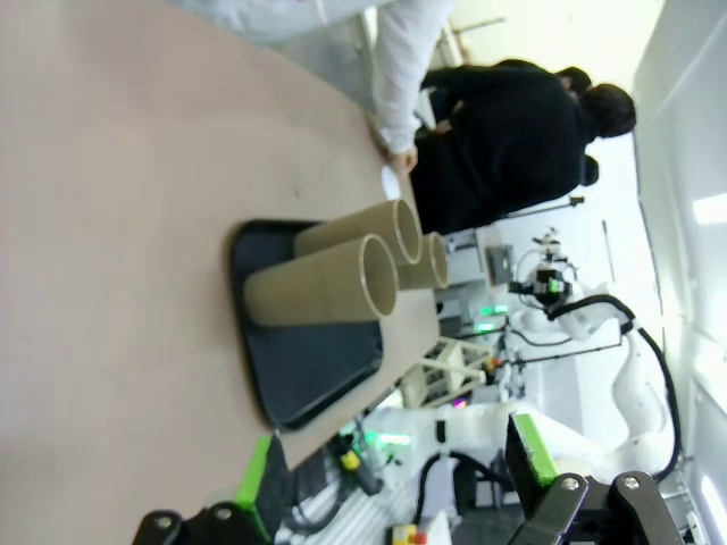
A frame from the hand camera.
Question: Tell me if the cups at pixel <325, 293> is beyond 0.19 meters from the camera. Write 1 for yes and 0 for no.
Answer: 1

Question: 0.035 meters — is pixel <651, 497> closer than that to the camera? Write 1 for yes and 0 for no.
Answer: 0

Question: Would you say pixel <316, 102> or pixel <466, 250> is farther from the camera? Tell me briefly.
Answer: pixel <466, 250>

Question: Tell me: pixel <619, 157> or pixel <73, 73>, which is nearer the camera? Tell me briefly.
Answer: It's pixel <73, 73>.

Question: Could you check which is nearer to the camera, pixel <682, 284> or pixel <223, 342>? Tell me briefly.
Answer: It looks like pixel <223, 342> is nearer.

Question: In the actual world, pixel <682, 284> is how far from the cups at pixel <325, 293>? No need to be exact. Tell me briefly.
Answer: They're about 4.17 meters apart.

